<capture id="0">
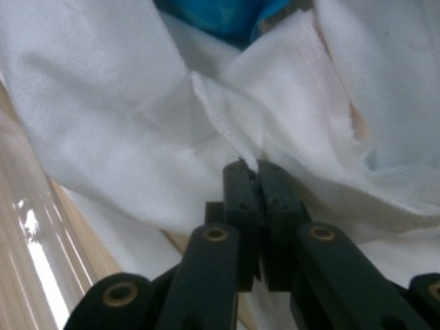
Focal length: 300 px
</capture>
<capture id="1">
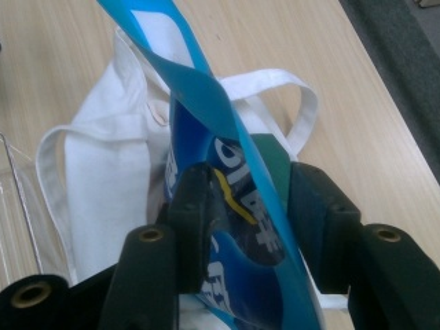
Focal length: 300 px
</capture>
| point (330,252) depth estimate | 7.4 cm |
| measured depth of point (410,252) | 6.1 cm |
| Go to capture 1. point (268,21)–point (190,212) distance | 40.3 cm |
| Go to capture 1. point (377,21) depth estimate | 124.7 cm |
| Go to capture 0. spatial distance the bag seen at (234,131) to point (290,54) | 4.4 cm |
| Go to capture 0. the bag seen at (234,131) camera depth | 11.7 cm |
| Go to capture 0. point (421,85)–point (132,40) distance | 10.7 cm |
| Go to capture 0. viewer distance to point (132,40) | 10.3 cm |
